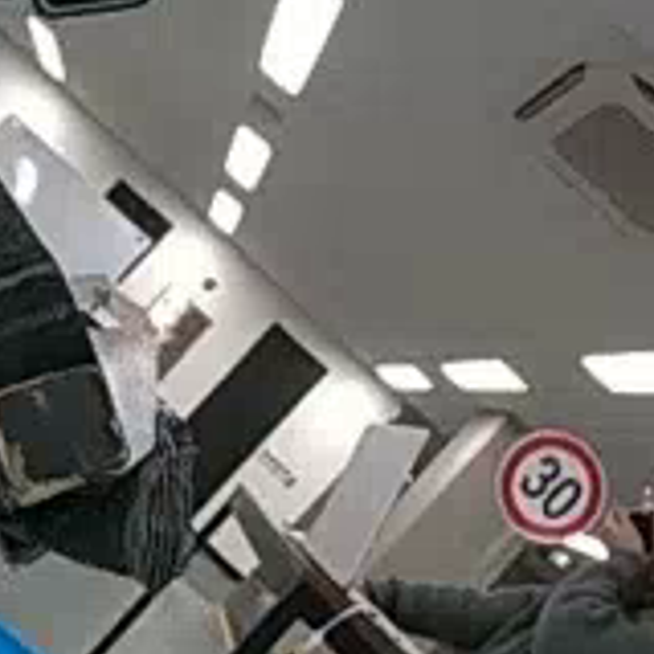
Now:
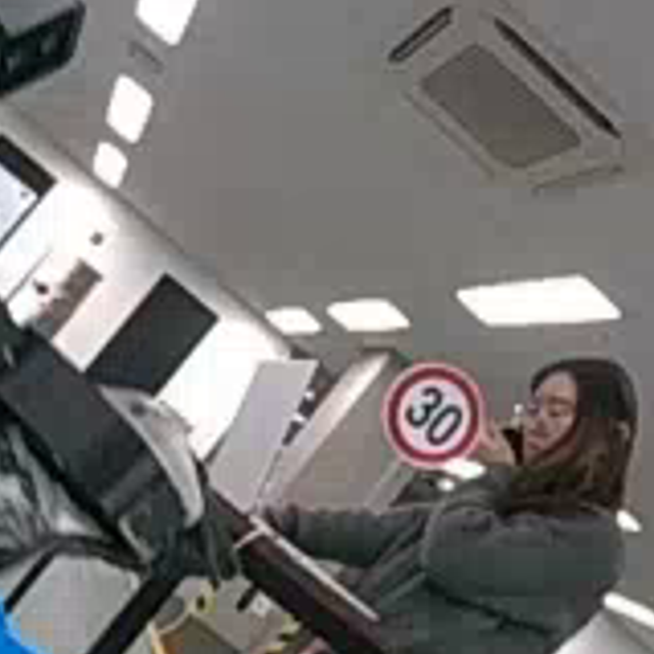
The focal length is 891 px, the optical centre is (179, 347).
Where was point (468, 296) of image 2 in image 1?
[594, 362]
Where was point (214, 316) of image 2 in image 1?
[323, 369]
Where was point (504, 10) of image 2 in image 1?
[646, 67]
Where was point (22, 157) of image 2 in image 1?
[139, 202]
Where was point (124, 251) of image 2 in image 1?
[235, 298]
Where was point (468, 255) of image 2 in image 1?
[598, 321]
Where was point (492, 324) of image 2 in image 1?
[619, 394]
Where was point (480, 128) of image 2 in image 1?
[614, 189]
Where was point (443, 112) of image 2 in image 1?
[573, 171]
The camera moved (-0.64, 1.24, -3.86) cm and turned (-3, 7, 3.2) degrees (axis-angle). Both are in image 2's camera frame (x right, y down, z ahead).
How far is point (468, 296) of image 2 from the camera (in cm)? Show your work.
Same point in image 1: (594, 362)
Lens distortion: small
With the camera's turn undone = (594, 362) rotated by (3, -7, -3.2) degrees = (467, 297)
Shift in x = 467 - 468 = -1 px, too small to triangulate
Estimated depth ≈ 468.2 cm
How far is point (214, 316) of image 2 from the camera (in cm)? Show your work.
Same point in image 1: (323, 369)
Lens distortion: small
With the camera's turn undone = (323, 369) rotated by (3, -7, -3.2) degrees = (213, 317)
Shift in x = 213 - 214 = -1 px, too small to triangulate
Estimated depth ≈ 711.9 cm
